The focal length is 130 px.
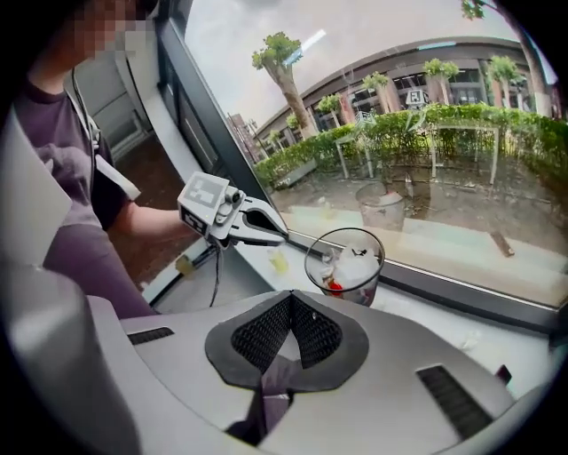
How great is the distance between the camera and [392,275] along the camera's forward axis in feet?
1.24

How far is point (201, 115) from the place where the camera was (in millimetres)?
490

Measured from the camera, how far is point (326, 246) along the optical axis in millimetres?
402

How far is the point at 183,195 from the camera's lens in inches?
6.67

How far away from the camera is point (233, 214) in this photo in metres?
0.22

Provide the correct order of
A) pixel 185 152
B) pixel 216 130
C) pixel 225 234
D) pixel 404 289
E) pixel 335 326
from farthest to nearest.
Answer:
1. pixel 185 152
2. pixel 216 130
3. pixel 404 289
4. pixel 225 234
5. pixel 335 326

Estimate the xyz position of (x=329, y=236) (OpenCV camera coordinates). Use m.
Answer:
(0.130, 0.035, 0.406)

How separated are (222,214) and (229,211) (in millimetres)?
13

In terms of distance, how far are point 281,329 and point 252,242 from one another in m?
0.15

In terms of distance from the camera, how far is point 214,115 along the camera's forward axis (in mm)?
522

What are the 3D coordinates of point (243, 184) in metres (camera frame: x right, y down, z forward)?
(-0.245, -0.228, 0.703)

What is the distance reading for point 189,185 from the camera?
0.18 meters

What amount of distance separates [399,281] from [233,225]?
1.695 ft

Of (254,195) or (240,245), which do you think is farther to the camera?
(240,245)

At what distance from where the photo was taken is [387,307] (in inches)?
13.41

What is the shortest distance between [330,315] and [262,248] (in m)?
0.89

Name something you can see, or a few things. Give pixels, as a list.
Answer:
- bin (347, 266)

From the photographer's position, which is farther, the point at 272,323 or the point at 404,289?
the point at 404,289
